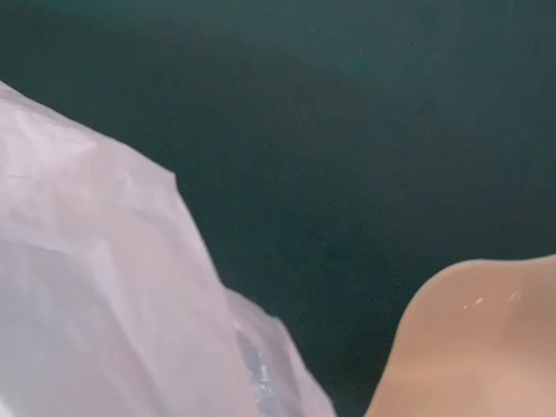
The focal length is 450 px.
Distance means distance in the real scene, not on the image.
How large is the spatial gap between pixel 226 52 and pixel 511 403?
235 millimetres

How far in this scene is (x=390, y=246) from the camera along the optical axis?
245 millimetres

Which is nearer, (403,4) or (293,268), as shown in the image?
(293,268)

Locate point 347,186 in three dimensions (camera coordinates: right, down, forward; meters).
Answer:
(0.036, -0.010, 0.257)

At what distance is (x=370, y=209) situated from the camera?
0.25 meters

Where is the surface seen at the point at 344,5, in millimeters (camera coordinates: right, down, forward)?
(36, -110, 292)

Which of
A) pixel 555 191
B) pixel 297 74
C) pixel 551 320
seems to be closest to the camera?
pixel 551 320

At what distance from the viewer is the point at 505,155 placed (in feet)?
0.83

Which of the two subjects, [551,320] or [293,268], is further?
[293,268]

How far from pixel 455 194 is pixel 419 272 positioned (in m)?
0.04

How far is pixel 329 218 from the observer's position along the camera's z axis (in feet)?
0.83

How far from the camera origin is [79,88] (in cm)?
29.9

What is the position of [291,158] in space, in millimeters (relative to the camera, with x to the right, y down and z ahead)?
(6, -25, 266)

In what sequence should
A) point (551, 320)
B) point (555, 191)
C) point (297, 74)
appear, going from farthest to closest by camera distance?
point (297, 74)
point (555, 191)
point (551, 320)

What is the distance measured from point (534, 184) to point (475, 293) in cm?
9.6

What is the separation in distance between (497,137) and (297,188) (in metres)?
0.10

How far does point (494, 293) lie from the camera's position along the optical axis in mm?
181

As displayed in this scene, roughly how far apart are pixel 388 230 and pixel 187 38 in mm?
171

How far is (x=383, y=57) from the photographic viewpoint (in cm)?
27.9

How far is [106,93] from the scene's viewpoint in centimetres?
29.5

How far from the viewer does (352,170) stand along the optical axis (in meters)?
0.26

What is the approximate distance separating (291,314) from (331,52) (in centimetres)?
14.6

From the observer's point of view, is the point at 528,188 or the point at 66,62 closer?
the point at 528,188
